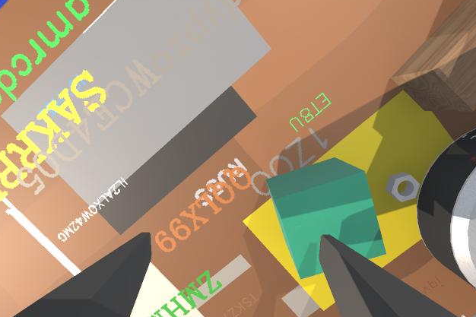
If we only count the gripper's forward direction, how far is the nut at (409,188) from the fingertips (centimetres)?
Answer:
4.2 centimetres from the fingertips.
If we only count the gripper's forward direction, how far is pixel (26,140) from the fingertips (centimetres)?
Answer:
4.7 centimetres from the fingertips.
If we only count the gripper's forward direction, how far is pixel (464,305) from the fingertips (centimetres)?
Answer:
4.1 centimetres from the fingertips.
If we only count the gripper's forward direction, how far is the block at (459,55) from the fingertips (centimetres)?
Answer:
1.3 centimetres from the fingertips.
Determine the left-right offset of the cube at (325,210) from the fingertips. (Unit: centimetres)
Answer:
Probably 3.8 centimetres right.
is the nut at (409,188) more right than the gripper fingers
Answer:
Yep
